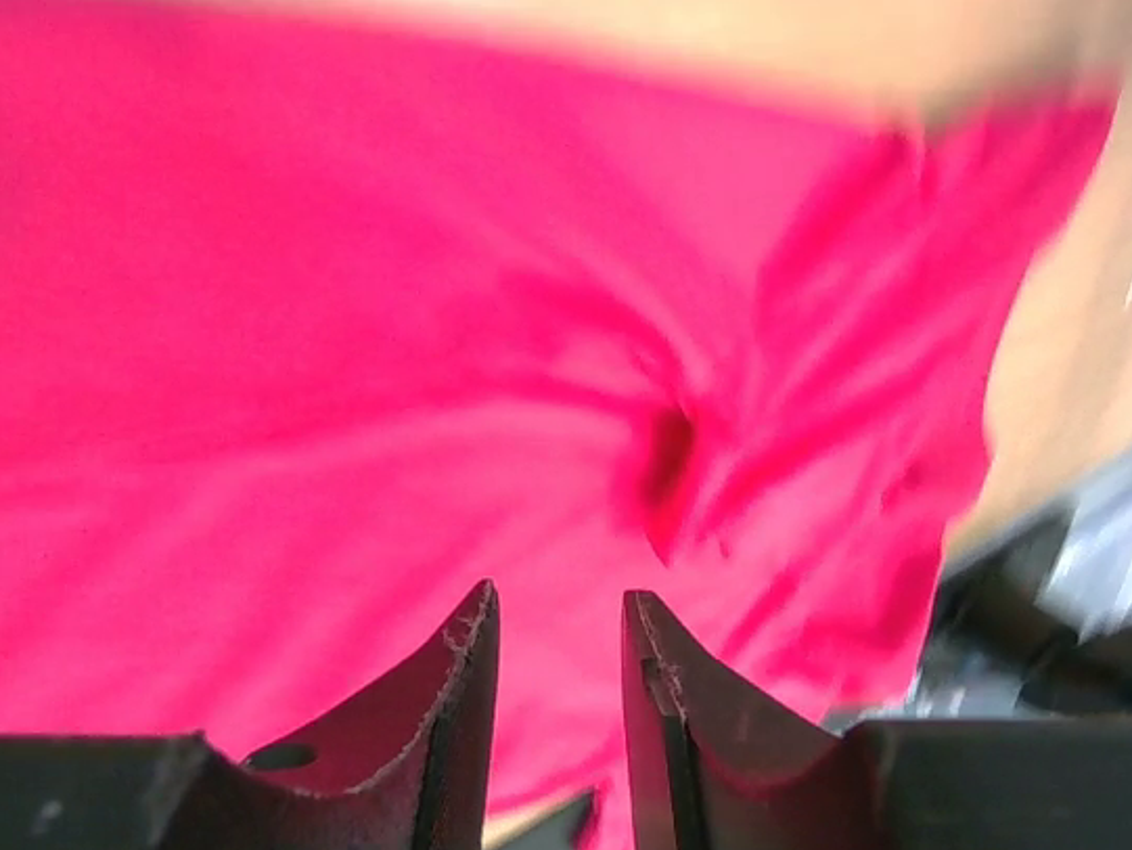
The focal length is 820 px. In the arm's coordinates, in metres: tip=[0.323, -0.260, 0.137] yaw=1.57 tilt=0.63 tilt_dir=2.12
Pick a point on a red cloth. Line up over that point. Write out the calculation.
Red cloth: at (314, 325)
Spot straight below the gripper: (344, 369)
Error right in the picture ≈ -0.006 m
Error up in the picture ≈ 0.014 m
Picture right, in the arm's axes = (cos(yaw), sin(yaw)) = (cos(1.57), sin(1.57)) = (0.001, 1.000)
Picture up, in the arm's axes = (-sin(yaw), cos(yaw)) = (-1.000, 0.001)
Move = error right × picture right + error up × picture up = -0.006 × (0.001, 1.000) + 0.014 × (-1.000, 0.001) = (-0.014, -0.006) m
Goal = tip + move = (0.323, -0.260) + (-0.014, -0.006) = (0.309, -0.266) m
Distance to move = √((-0.014)² + (-0.006)²) = 0.015 m
Lined up already (within 0.02 m)? 0.015 < 0.02, so yes
